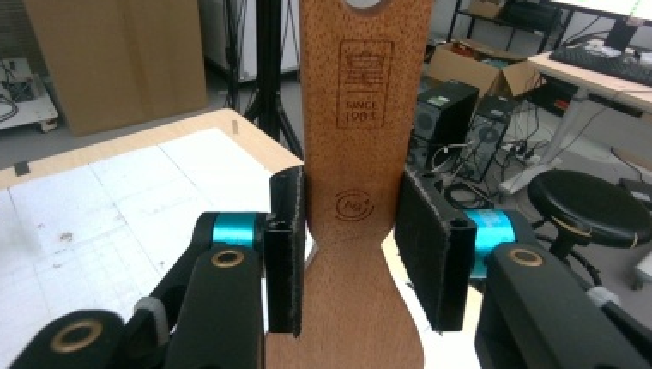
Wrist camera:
The actual distance between the spatula at (359,107) and the spot at (580,64) is close to 63.0 inches.
The picture puts the spatula at (359,107) at a depth of 3.3 inches.
The spot at (66,19) sits 63.2 inches from the camera.
Of the two, the spot at (332,26) and the spot at (217,62), the one nearest the camera is the spot at (332,26).
